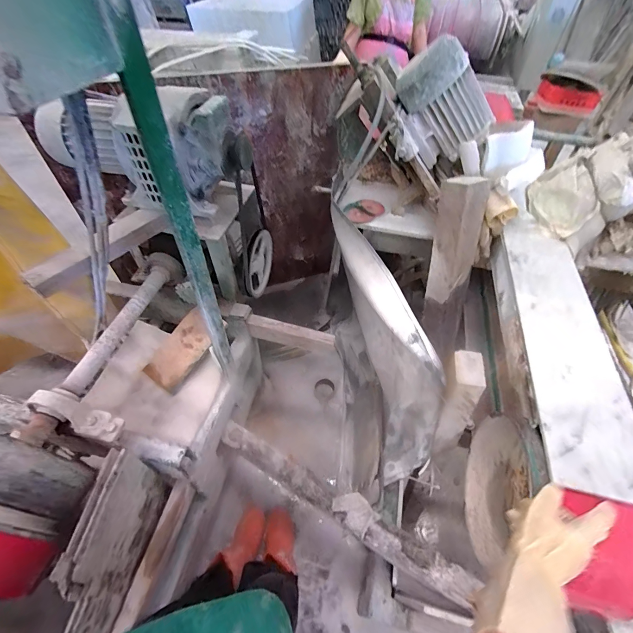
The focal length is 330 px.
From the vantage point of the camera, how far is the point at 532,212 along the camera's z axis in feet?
2.813

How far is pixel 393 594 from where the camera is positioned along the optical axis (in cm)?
82.9

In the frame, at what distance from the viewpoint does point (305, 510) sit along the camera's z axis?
111.7 cm

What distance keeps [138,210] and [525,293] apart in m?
0.918

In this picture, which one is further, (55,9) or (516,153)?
(516,153)

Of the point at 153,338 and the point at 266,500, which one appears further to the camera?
the point at 266,500

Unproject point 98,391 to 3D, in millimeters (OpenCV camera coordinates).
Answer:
(-599, 207, 907)

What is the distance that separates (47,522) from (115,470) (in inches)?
4.37

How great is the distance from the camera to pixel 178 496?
0.791 m

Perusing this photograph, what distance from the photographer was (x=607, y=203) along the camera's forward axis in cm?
78.5

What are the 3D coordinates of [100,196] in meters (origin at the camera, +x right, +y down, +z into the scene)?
(-0.351, -0.195, 0.538)

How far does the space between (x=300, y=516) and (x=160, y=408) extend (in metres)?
0.600

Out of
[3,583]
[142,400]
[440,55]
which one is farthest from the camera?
[142,400]

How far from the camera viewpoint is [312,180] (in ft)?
4.346

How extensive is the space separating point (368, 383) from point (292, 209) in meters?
0.792

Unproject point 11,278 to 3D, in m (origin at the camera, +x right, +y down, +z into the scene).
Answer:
(-0.648, -0.081, 0.704)

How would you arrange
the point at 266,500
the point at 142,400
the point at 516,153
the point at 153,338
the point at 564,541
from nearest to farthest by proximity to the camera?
the point at 564,541, the point at 516,153, the point at 142,400, the point at 153,338, the point at 266,500

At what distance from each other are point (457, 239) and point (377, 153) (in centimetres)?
40.1

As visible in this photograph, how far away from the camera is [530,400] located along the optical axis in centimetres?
53.7

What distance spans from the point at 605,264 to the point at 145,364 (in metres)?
1.281

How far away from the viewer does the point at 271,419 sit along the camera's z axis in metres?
1.366

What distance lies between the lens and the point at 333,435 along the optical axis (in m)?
1.282

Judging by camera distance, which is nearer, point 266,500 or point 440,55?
point 440,55
